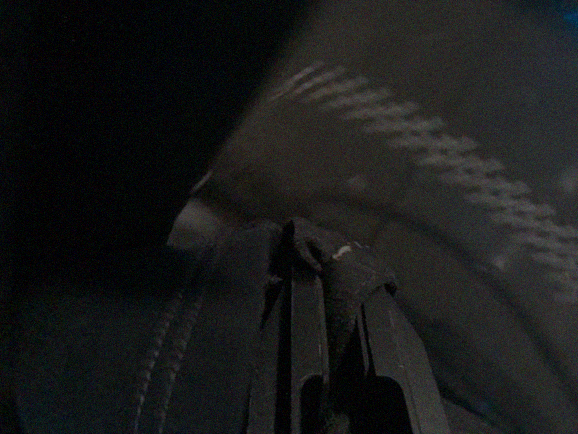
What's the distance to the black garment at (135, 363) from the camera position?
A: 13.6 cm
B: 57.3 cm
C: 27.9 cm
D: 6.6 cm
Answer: D: 6.6 cm
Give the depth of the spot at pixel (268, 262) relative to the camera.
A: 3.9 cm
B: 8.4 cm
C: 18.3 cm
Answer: B: 8.4 cm
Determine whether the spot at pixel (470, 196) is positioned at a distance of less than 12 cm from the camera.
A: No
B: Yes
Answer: A: No
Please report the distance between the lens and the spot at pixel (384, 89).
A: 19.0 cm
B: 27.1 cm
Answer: B: 27.1 cm
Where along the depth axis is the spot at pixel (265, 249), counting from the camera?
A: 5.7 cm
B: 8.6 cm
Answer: B: 8.6 cm
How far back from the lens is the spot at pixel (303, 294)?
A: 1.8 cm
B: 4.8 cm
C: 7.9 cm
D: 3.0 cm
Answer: C: 7.9 cm
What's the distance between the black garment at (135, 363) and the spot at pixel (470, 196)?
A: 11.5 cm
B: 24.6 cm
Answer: B: 24.6 cm
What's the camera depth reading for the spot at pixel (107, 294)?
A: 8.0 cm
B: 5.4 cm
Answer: A: 8.0 cm
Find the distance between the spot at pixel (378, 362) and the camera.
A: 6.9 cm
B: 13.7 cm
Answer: A: 6.9 cm
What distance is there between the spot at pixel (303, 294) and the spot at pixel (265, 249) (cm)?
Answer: 1.5 cm
